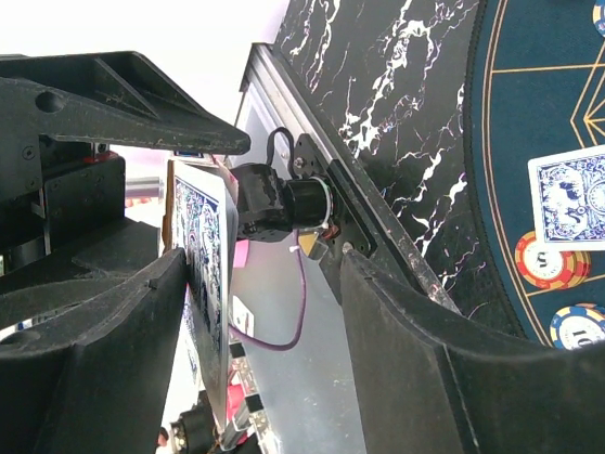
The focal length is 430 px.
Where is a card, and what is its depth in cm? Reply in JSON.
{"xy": [571, 183], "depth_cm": 27.1}
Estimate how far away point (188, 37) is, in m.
0.651
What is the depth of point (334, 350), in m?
0.561
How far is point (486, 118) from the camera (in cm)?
32.9
